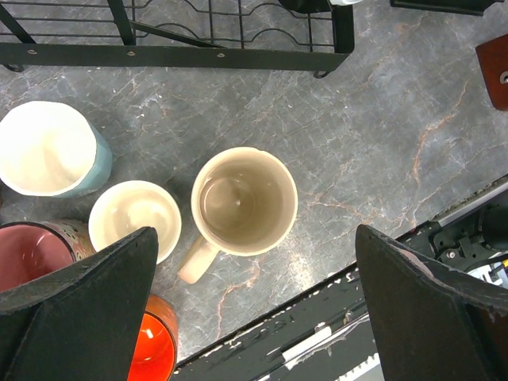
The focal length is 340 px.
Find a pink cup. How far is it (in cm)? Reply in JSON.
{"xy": [28, 249], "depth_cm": 36.4}
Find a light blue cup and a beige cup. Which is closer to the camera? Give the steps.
Light blue cup: at (47, 150), depth ≈ 36.5 cm
Beige cup: at (243, 194), depth ≈ 42.6 cm
Compare the depths: 36.5 < 42.6
Answer: light blue cup
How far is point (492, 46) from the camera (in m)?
0.495
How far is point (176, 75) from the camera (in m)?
0.425
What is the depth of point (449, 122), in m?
0.501
